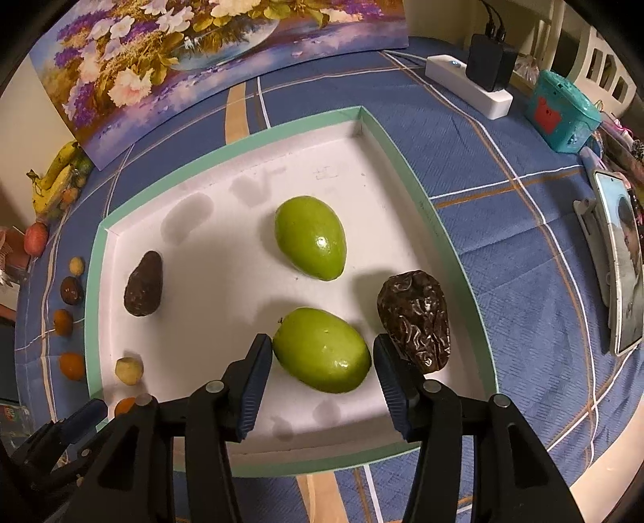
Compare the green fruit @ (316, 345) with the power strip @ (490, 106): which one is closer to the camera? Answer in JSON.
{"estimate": "green fruit"}

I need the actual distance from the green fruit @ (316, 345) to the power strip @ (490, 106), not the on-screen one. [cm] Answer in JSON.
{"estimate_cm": 29.2}

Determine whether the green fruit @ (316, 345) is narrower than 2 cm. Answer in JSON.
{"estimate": false}

